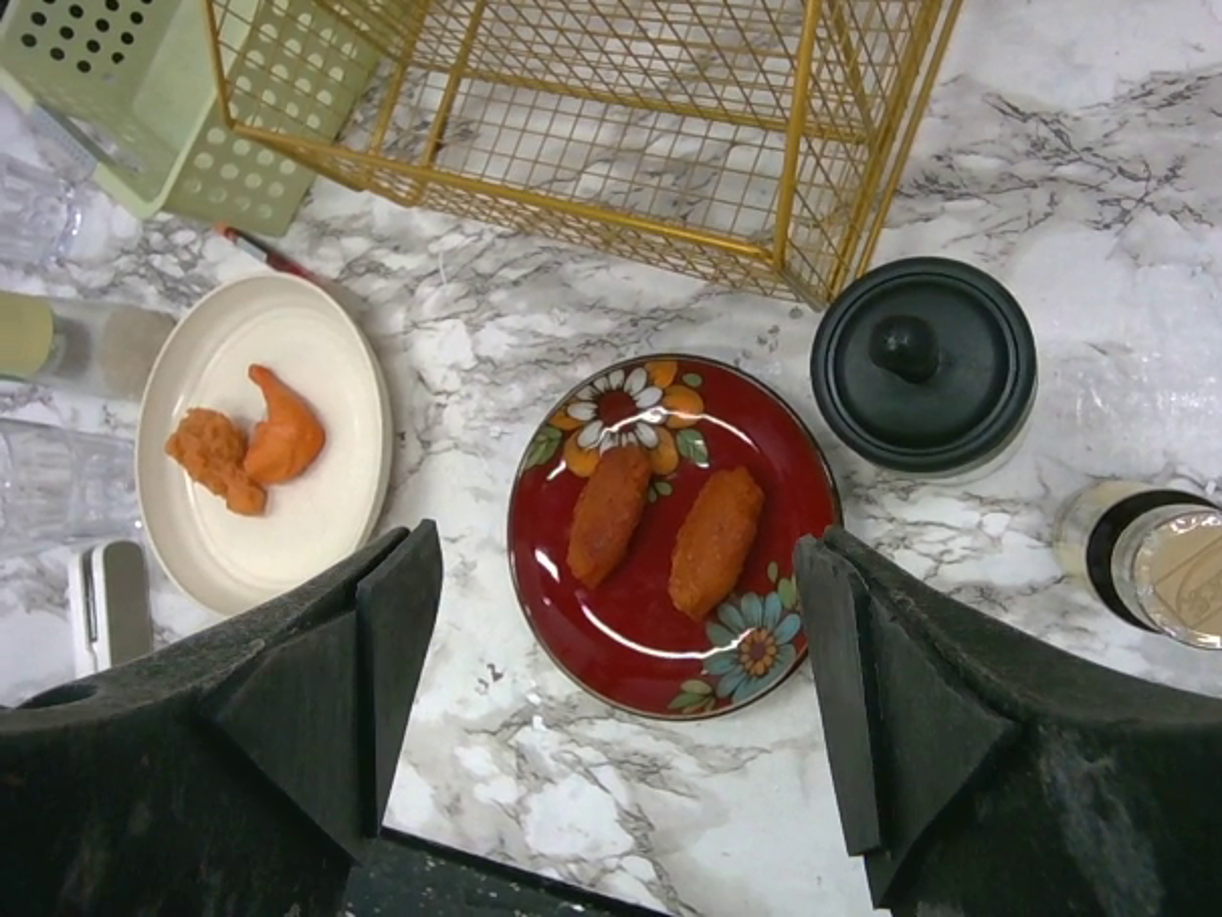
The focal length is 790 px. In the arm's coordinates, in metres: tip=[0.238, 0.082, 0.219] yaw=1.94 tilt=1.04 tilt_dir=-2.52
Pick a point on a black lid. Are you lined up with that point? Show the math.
Black lid: pixel (922, 350)
Where the gripper would land, going straight down: (842, 534)
Gap right in the image ≈ 0.049 m
Gap up in the image ≈ 0.044 m
Image right, in the arm's axes = (cos(yaw), sin(yaw)) = (cos(1.94), sin(1.94)) = (-0.361, 0.933)
Image up, in the arm's axes = (-sin(yaw), cos(yaw)) = (-0.933, -0.361)
Move = gap right · image right + gap up · image up = 0.049 · (-0.361, 0.933) + 0.044 · (-0.933, -0.361) = (-0.059, 0.030) m
Goal = tip + move = (0.238, 0.082) + (-0.059, 0.030) = (0.179, 0.112) m
Distance to move = √((-0.059)² + 0.030²) = 0.066 m
Lined up (within 0.02 m)? 0.066 ≥ 0.02, so no
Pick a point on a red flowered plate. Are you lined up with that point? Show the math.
Red flowered plate: pixel (701, 417)
Where the gripper would land, going straight down: (842, 534)
Gap right in the image ≈ -0.058 m
Gap up in the image ≈ 0.053 m
Image right, in the arm's axes = (cos(yaw), sin(yaw)) = (cos(1.94), sin(1.94)) = (-0.361, 0.933)
Image up, in the arm's axes = (-sin(yaw), cos(yaw)) = (-0.933, -0.361)
Move = gap right · image right + gap up · image up = -0.058 · (-0.361, 0.933) + 0.053 · (-0.933, -0.361) = (-0.029, -0.073) m
Goal = tip + move = (0.238, 0.082) + (-0.029, -0.073) = (0.209, 0.009) m
Distance to move = √((-0.029)² + (-0.073)²) = 0.079 m
Lined up (within 0.02 m)? 0.079 ≥ 0.02, so no
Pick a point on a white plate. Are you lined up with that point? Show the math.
White plate: pixel (231, 562)
Where the gripper would land, going straight down: (842, 534)
Gap right in the image ≈ -0.368 m
Gap up in the image ≈ -0.011 m
Image right, in the arm's axes = (cos(yaw), sin(yaw)) = (cos(1.94), sin(1.94)) = (-0.361, 0.933)
Image up, in the arm's axes = (-sin(yaw), cos(yaw)) = (-0.933, -0.361)
Move = gap right · image right + gap up · image up = -0.368 · (-0.361, 0.933) + (-0.011) · (-0.933, -0.361) = (0.143, -0.339) m
Goal = tip + move = (0.238, 0.082) + (0.143, -0.339) = (0.381, -0.257) m
Distance to move = √(0.143² + (-0.339)²) = 0.368 m
Lined up (within 0.02 m)? 0.368 ≥ 0.02, so no
